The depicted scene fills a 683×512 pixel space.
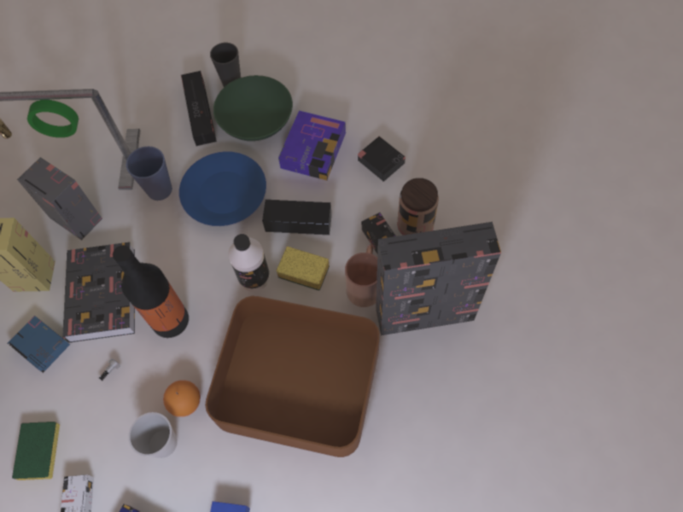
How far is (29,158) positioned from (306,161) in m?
0.640

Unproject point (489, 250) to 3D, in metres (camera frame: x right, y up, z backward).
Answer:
(0.233, 0.009, -1.070)

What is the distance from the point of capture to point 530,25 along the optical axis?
5.501 feet

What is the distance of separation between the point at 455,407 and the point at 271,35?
1.010m

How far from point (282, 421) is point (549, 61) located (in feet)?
3.435

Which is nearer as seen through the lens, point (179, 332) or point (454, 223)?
point (179, 332)

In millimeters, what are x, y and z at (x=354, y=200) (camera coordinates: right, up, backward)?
(29, 121, -1472)

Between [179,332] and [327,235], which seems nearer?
[179,332]

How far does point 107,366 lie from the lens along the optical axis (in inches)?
51.51

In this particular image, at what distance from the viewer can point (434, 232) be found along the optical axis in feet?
3.568

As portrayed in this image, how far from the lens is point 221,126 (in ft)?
4.950

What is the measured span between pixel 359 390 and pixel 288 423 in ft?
0.478

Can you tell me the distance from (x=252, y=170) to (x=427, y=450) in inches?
27.47

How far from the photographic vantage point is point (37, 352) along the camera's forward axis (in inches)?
51.67

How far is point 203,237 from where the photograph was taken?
1.443 metres

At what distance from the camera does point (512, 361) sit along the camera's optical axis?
4.270ft

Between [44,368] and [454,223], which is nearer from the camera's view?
[44,368]

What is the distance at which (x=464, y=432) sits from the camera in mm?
1245

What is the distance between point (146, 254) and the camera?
4.690ft

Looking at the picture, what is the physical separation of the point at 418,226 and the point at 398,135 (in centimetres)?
28.2

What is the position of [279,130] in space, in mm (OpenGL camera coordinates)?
(-137, 279, -1505)
